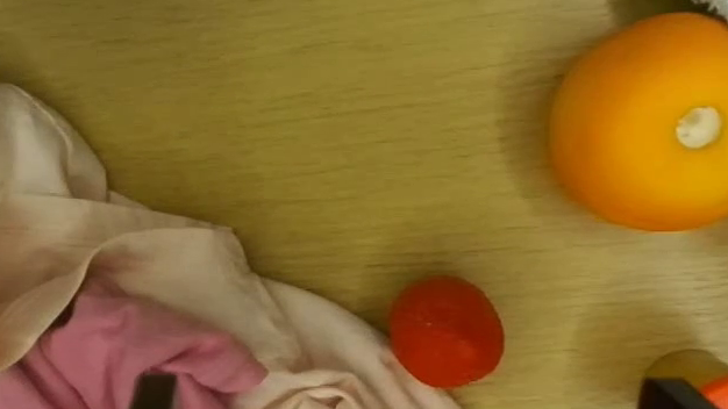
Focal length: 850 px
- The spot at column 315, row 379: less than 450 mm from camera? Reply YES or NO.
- YES
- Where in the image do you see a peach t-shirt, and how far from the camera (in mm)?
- column 188, row 275, 323 mm
